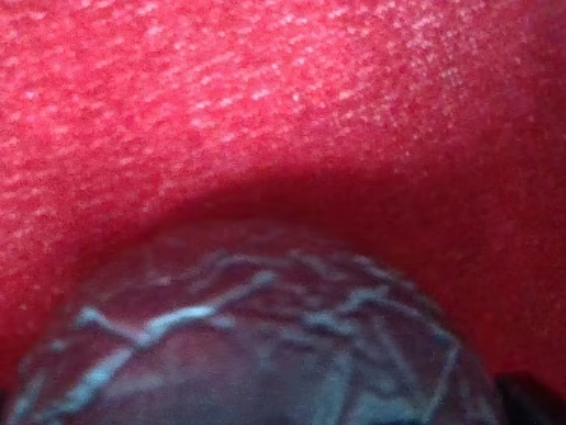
Measured from the camera, the spot at pixel 49,31 sits behind the spot at pixel 374,407 by 27 millimeters.
distance from the spot at pixel 510,11 to the red cloth at pixel 31,32 is roughly 60 millimeters
The distance separating the spot at pixel 49,31 and the spot at pixel 466,153 is roughly 56 millimeters.
From the viewpoint of this photo, the spot at pixel 271,68 is 118 millimeters away.
Between the spot at pixel 442,31 and the spot at pixel 117,93, the distance is 42 millimeters.
The distance separating the spot at pixel 374,407 and the spot at pixel 271,68 is roughly 49 millimeters.
Looking through the camera, the red cloth at pixel 31,32 is about 114 millimeters away.
